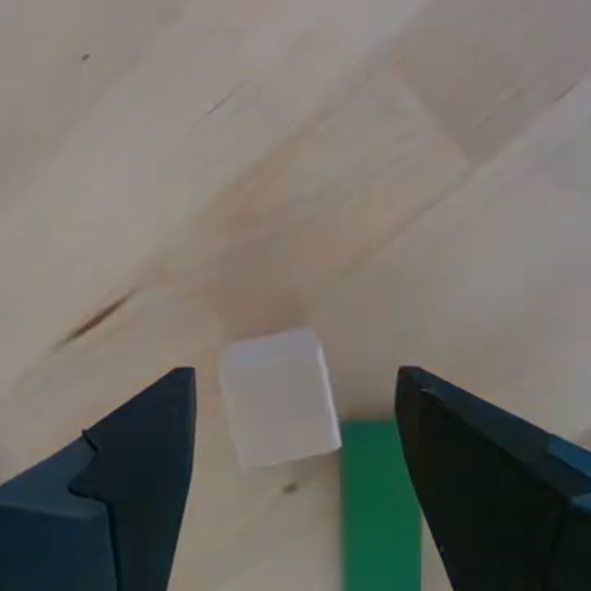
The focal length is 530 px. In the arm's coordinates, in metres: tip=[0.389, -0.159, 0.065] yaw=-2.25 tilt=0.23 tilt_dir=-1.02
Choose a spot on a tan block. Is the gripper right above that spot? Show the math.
Tan block: at (279, 394)
Spot straight below the gripper: (253, 328)
Gap right in the picture ≈ 0.007 m
Gap up in the picture ≈ -0.018 m
Picture right, in the arm's axes = (cos(yaw), sin(yaw)) = (cos(-2.25), sin(-2.25)) = (-0.628, -0.778)
Picture up, in the arm's axes = (-sin(yaw), cos(yaw)) = (0.778, -0.628)
Move = gap right · picture right + gap up · picture up = 0.007 · (-0.628, -0.778) + (-0.018) · (0.778, -0.628) = (-0.018, 0.006) m
New position = tip + move = (0.389, -0.159) + (-0.018, 0.006) = (0.371, -0.153) m
Distance to move = √((-0.018)² + 0.006²) = 0.019 m
Lined up (within 0.02 m)? 0.019 < 0.02, so yes
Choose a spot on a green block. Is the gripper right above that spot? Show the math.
Green block: at (381, 509)
Spot straight below the gripper: (253, 328)
Gap right in the picture ≈ 0.046 m
Gap up in the picture ≈ -0.066 m
Picture right, in the arm's axes = (cos(yaw), sin(yaw)) = (cos(-2.25), sin(-2.25)) = (-0.628, -0.778)
Picture up, in the arm's axes = (-sin(yaw), cos(yaw)) = (0.778, -0.628)
Move = gap right · picture right + gap up · picture up = 0.046 · (-0.628, -0.778) + (-0.066) · (0.778, -0.628) = (-0.080, 0.006) m
New position = tip + move = (0.389, -0.159) + (-0.080, 0.006) = (0.309, -0.153) m
Distance to move = √((-0.080)² + 0.006²) = 0.080 m
Lined up (within 0.02 m)? 0.080 ≥ 0.02, so no
